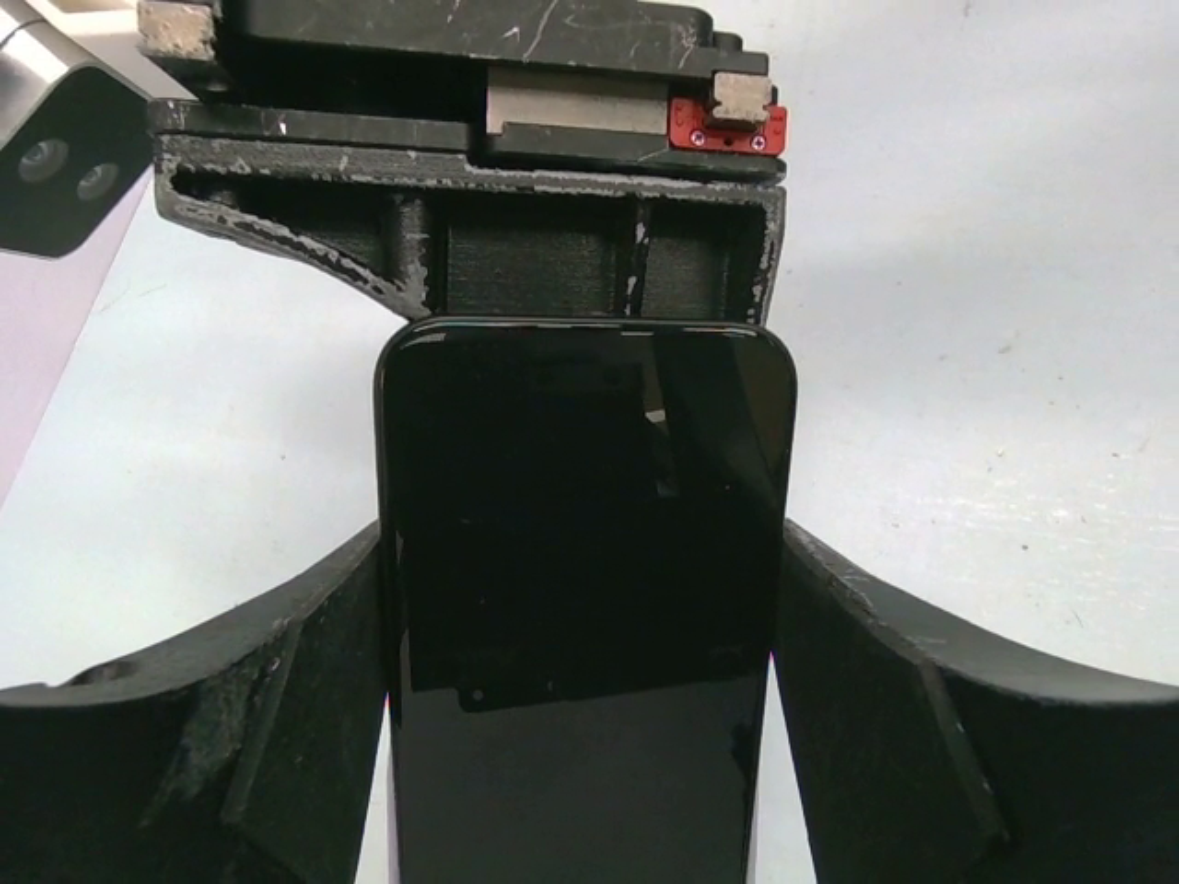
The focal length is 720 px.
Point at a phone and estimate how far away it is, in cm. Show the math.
Position in the image: (583, 474)
Edge pixels: (385, 601), (774, 601)
Span in the image = 774 − 385 = 389 px
Actual span ≈ 7.0 cm
Distance from the camera = focal length × actual span ÷ span in the image = 720 × 7.0 ÷ 389 = 13.0 cm
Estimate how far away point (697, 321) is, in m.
0.12
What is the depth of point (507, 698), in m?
0.13
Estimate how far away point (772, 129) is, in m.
0.12
